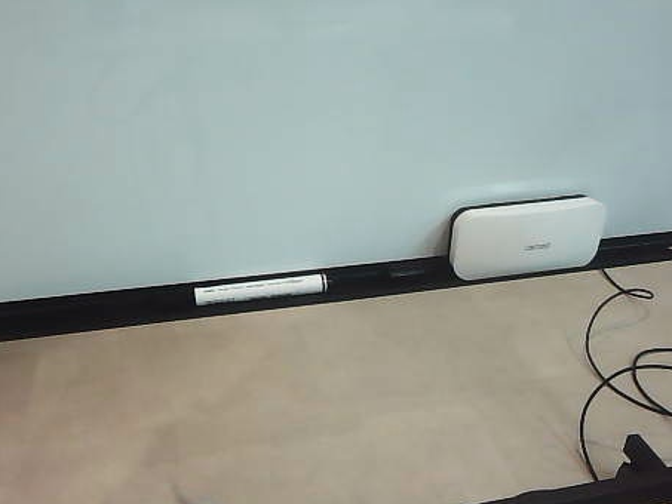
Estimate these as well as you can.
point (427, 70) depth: 0.503 m
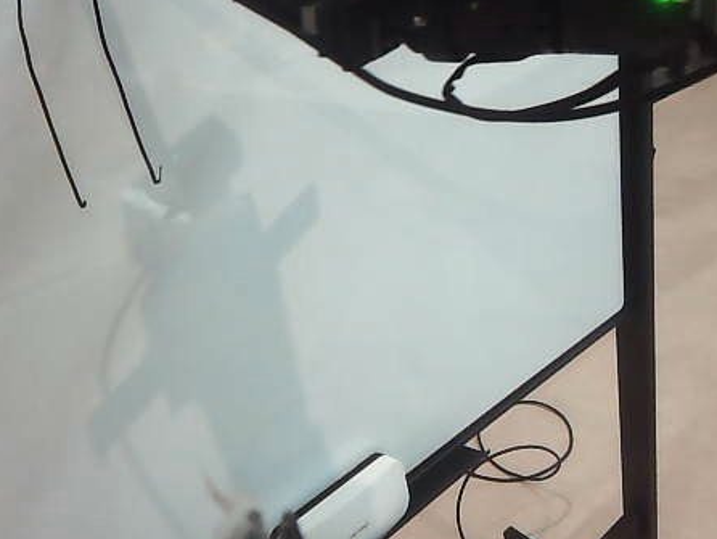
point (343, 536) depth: 0.606 m
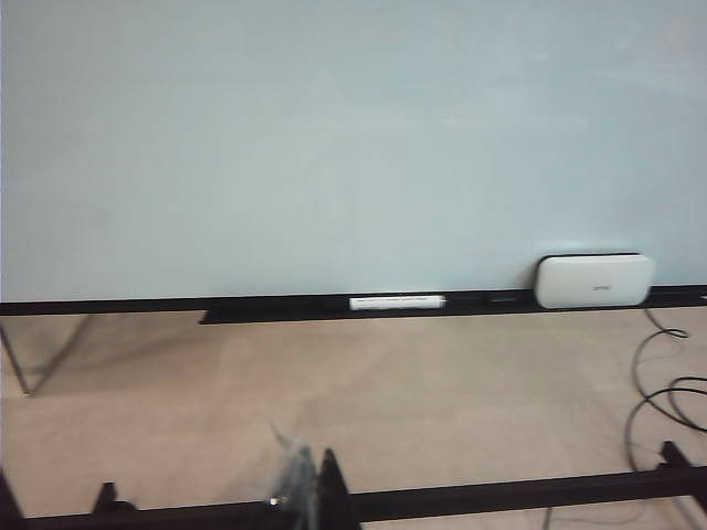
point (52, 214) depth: 0.505 m
